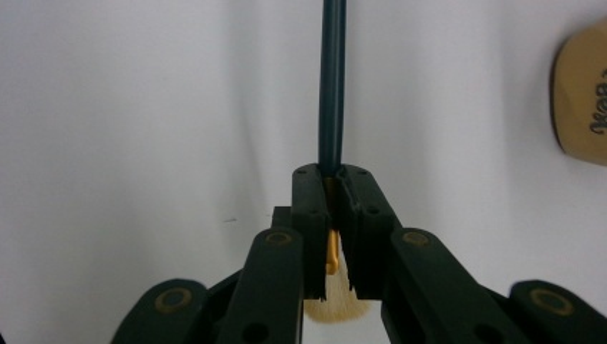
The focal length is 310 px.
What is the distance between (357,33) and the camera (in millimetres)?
155

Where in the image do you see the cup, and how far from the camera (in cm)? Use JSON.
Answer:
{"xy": [583, 101], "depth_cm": 16.2}

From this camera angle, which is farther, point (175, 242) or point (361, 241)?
point (175, 242)

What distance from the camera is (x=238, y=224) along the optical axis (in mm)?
164

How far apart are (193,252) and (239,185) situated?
0.04 metres

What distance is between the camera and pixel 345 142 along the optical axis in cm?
16.6

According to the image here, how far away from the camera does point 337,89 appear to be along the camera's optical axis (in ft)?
0.28

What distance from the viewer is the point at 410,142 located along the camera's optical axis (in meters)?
0.17

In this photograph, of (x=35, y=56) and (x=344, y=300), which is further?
(x=35, y=56)

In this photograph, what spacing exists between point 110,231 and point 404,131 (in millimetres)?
160

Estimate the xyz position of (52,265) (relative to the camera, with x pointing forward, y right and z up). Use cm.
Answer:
(15.1, -12.3, -4.6)

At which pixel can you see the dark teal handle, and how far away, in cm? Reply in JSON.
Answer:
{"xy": [331, 86], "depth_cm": 8.4}

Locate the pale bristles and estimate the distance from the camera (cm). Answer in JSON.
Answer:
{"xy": [337, 304], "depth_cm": 9.4}

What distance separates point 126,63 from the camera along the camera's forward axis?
5.48 inches

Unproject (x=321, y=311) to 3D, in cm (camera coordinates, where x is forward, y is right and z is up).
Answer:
(9.5, 0.6, -4.3)

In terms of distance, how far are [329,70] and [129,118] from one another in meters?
0.11

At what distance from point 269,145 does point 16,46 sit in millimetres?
114

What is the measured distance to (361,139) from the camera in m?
0.17

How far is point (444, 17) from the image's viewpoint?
16.2 centimetres

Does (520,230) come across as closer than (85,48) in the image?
No
